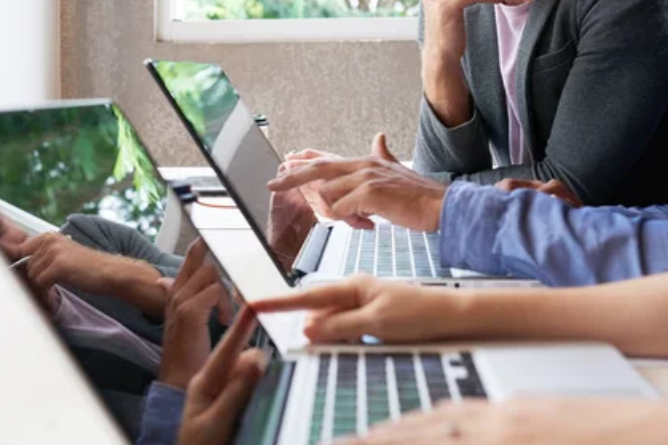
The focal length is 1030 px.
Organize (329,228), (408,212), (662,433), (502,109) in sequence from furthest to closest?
(502,109), (329,228), (408,212), (662,433)

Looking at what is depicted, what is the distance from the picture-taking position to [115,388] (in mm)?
576

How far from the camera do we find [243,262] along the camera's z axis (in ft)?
4.10

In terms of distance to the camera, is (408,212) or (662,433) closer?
(662,433)

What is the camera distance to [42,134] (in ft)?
2.46

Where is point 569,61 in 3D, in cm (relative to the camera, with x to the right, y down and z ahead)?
(39, -27, 171)

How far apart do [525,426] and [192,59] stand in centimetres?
266

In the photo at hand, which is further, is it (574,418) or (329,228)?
(329,228)

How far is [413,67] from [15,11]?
44.7 inches

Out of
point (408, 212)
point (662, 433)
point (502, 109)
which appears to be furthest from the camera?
point (502, 109)

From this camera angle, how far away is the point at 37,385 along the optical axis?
75 centimetres

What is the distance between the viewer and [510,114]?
1876 millimetres

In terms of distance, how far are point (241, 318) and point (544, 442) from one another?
12.2 inches

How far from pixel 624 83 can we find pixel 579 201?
220mm

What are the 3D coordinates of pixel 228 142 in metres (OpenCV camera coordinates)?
(-0.12, -0.09, 1.20)

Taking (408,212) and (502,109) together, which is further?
(502,109)

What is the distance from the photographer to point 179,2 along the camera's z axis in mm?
3159

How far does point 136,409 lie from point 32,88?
250 centimetres

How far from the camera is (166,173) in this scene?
2251 millimetres

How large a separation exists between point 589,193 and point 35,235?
109 centimetres

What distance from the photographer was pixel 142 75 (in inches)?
122

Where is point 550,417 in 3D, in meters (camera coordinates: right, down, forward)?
(0.11, 0.10, 0.52)

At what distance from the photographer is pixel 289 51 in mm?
3054
